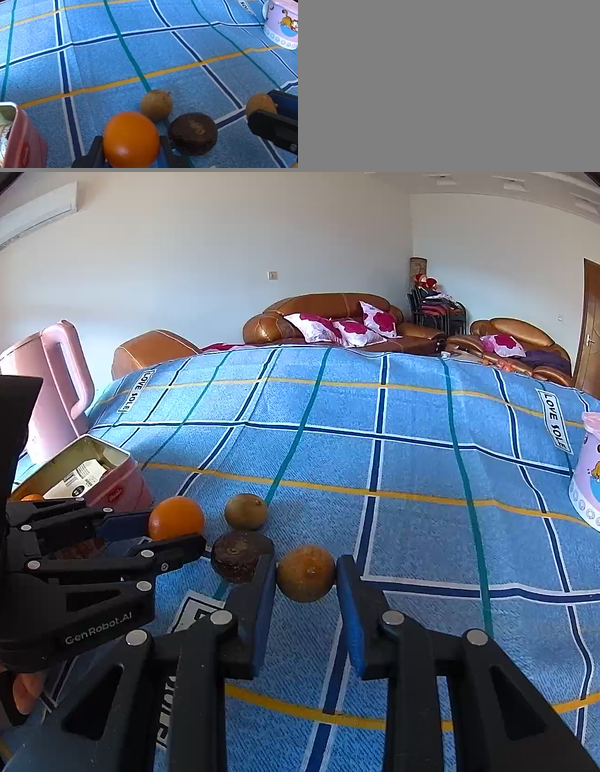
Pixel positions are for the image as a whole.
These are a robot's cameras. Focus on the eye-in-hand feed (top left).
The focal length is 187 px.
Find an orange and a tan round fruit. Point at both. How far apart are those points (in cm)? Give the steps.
Orange: at (131, 141), depth ≈ 10.0 cm
Tan round fruit: at (156, 105), depth ≈ 14.4 cm
Gap in the image plane ≈ 2.6 cm
Depth gap = 14.4 - 10.0 = 4.4 cm
Distance = √(gap in the image plane² + depth gap²) = √(2.6² + 4.4²) = 5.1 cm
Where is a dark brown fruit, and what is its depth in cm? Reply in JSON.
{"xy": [192, 134], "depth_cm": 12.3}
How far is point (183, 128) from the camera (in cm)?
12.6
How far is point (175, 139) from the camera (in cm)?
12.4
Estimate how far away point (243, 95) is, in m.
0.171
